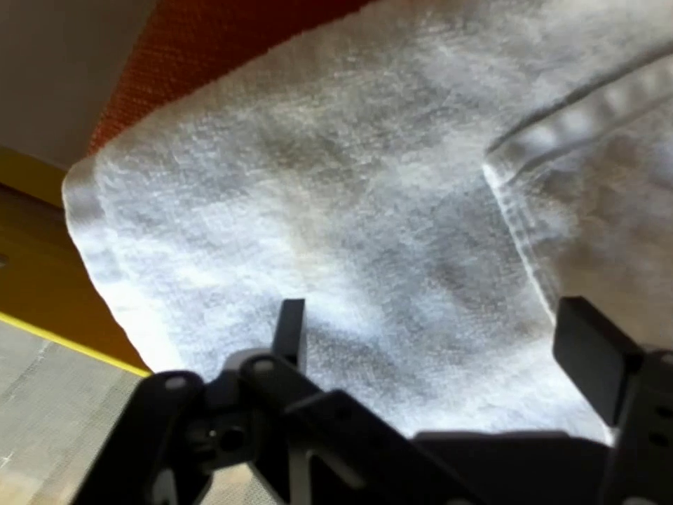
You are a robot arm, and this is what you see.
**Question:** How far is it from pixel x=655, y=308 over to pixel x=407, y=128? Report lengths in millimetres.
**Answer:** ~98 millimetres

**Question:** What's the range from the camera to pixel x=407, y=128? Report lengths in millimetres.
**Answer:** ~154 millimetres

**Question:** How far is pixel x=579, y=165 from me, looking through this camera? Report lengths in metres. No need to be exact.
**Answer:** ~0.16 metres

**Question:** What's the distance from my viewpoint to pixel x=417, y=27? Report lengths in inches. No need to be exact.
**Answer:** ~6 inches

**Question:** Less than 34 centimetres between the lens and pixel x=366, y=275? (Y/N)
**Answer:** Y

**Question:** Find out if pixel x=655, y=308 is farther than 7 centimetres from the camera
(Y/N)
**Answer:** Y

